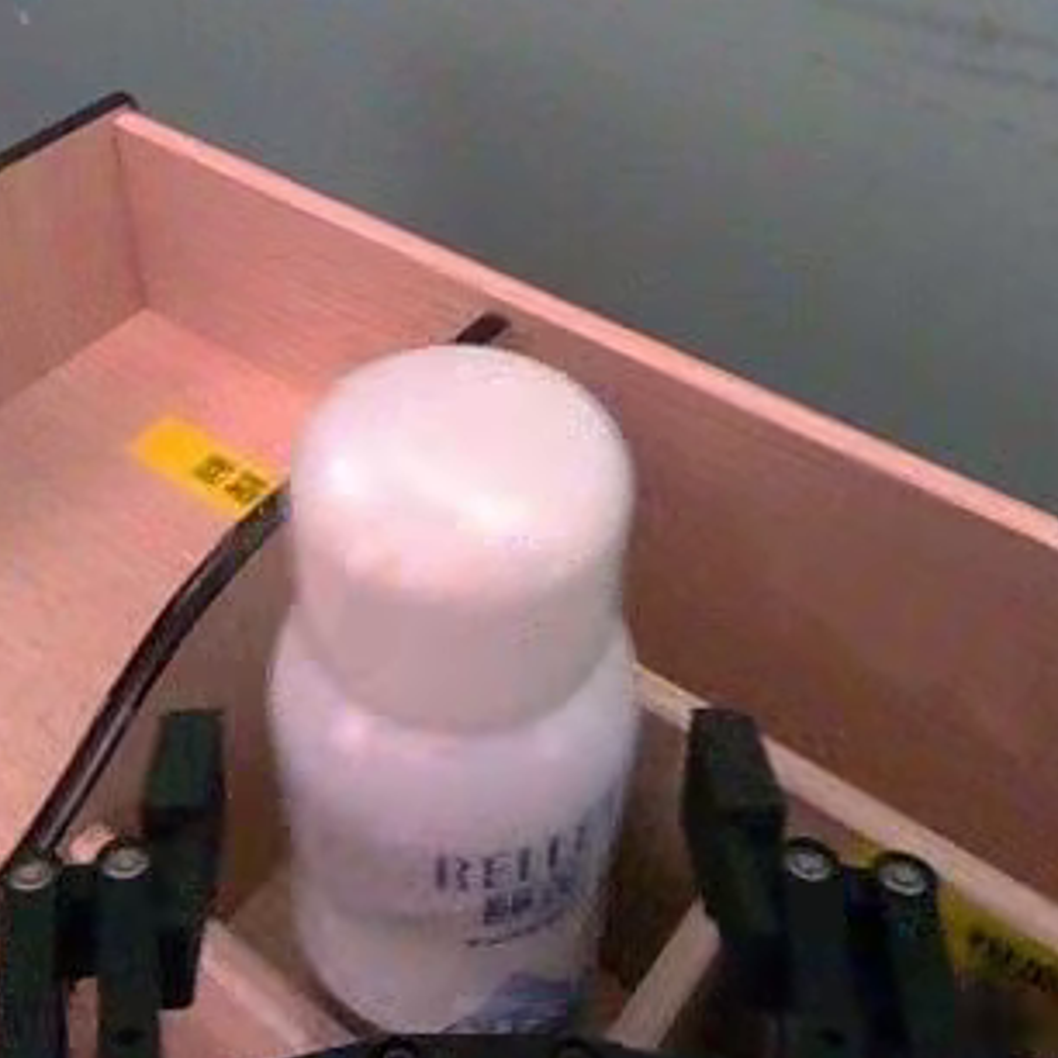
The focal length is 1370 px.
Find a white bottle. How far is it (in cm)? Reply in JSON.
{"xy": [451, 672], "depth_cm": 13.6}
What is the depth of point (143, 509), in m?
0.28
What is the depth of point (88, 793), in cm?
19.9
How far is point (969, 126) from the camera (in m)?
0.28
